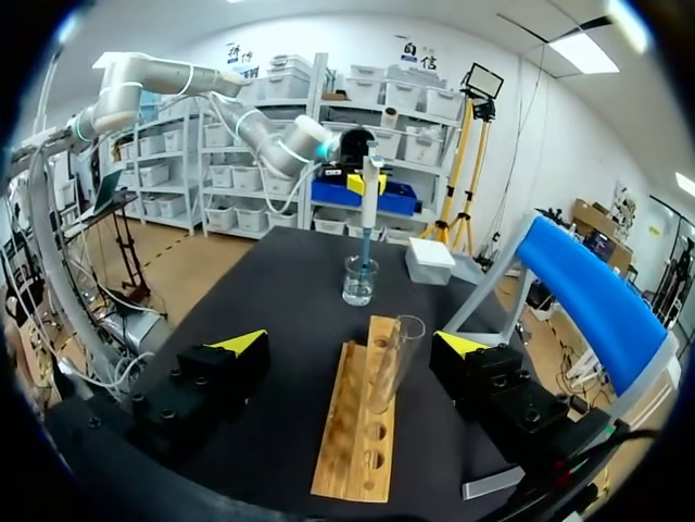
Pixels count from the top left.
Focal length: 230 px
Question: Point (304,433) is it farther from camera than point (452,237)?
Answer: No.

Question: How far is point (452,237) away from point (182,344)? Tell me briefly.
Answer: 2471 mm or so.

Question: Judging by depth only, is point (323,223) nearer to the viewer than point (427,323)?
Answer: No.

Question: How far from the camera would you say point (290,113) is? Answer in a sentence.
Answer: Point (290,113) sits about 1927 mm away.

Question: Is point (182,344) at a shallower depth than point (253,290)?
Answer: Yes.

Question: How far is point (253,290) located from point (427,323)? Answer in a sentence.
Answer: They're about 363 mm apart.

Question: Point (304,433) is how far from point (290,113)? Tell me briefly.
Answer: Looks like 2421 mm.

